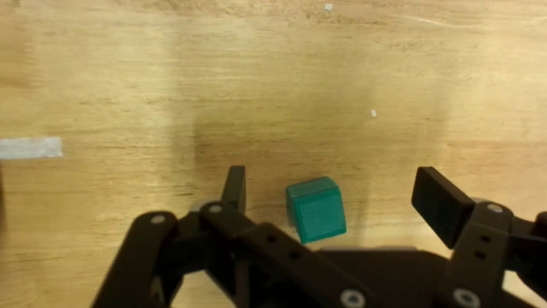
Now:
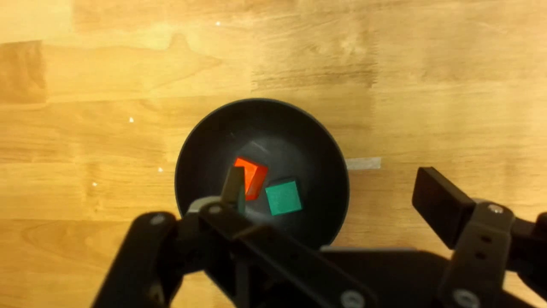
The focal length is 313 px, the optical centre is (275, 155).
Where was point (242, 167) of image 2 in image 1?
moved
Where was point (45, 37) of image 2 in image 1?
out of view
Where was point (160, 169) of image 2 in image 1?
out of view
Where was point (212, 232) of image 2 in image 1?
on the gripper
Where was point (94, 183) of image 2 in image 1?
out of view
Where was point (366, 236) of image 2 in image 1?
[58, 264]
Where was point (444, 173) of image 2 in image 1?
[170, 163]
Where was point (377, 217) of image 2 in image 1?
[72, 234]
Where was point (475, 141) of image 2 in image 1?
[211, 113]
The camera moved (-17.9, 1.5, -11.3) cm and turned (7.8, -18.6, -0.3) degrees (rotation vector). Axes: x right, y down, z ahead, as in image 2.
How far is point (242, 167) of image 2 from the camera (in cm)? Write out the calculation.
In image 1: it moved, so can't triangulate
Depth by eye ≈ 14.7 cm
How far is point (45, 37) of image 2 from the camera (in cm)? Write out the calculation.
In image 1: out of view, so can't triangulate
Depth by eye ≈ 38.8 cm
